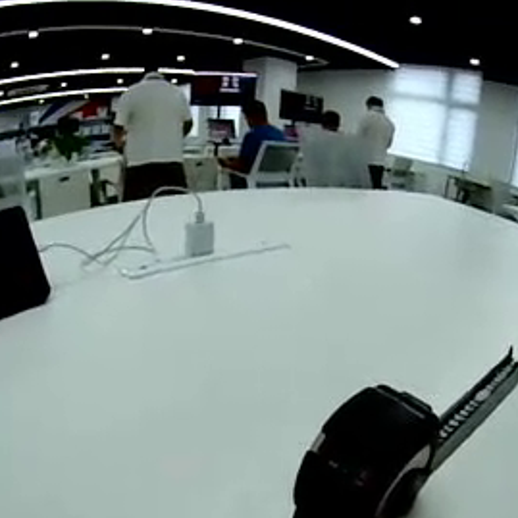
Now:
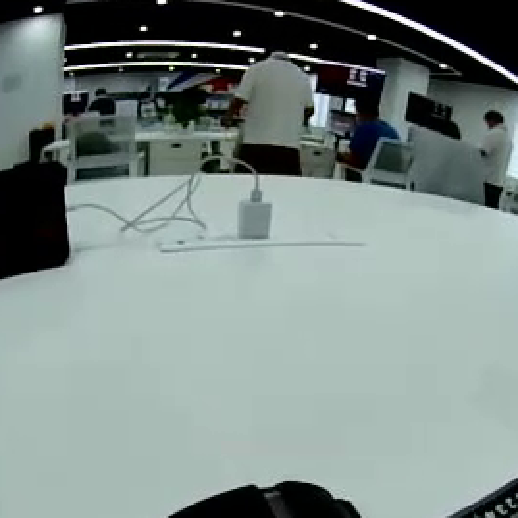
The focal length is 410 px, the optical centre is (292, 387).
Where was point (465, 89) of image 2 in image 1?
[331, 77]
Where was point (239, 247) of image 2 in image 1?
[193, 265]
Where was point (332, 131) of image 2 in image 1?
[210, 140]
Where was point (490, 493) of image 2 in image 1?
[457, 400]
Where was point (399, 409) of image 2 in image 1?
[376, 361]
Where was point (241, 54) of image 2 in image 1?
[109, 77]
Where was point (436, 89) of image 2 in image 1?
[303, 82]
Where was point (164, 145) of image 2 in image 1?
[52, 180]
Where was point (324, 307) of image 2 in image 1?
[289, 301]
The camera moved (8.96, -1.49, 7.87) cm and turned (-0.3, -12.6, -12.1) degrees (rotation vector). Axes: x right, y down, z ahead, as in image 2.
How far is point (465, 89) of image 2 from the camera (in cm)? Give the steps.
Match in image 1: (331, 77)
Lens distortion: too large to triangulate
Estimated depth: about 467.2 cm
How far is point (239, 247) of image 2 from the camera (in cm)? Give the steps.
Match in image 1: (193, 265)
Lens distortion: too large to triangulate
Estimated depth: about 48.5 cm
